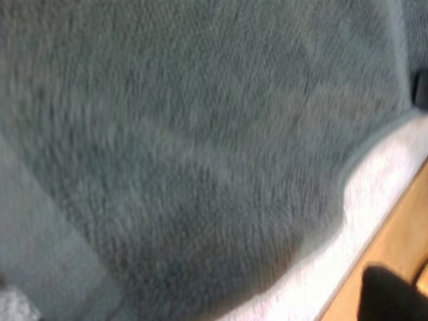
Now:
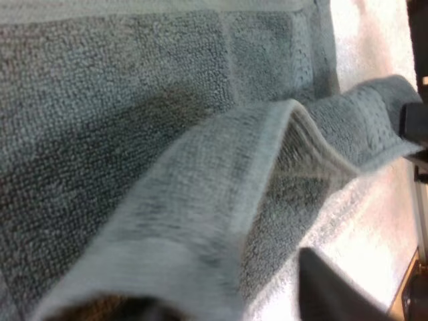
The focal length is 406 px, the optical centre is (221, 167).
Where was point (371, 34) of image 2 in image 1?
out of view
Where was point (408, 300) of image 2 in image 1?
out of view
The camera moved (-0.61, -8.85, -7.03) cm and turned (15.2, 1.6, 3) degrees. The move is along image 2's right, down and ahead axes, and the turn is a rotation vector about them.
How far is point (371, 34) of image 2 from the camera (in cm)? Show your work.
Match in image 1: out of view, so can't triangulate
Depth: about 39.4 cm
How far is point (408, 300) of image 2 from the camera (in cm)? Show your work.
Match in image 1: out of view, so can't triangulate
Depth: about 45.9 cm
